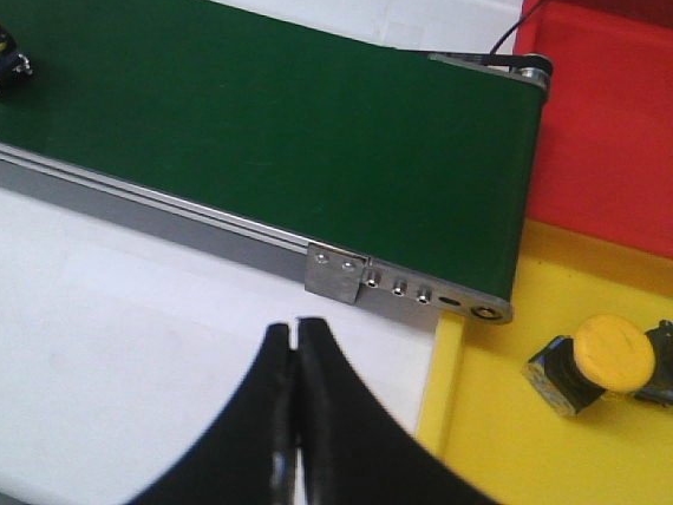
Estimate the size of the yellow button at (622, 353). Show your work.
True size: about 3.8 cm
Edge pixels: (574, 353), (653, 353)
Size in the image = 653 - 574 = 79 px
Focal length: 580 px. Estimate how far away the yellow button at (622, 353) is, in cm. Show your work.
Distance from the camera = focal length * true size / size in the image = 580 * 3.8 / 79 = 27.9 cm
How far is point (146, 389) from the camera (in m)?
0.351
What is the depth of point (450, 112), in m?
0.365
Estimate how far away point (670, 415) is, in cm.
34.4
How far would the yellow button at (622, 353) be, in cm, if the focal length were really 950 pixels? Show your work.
Distance from the camera = focal length * true size / size in the image = 950 * 3.8 / 79 = 45.7 cm
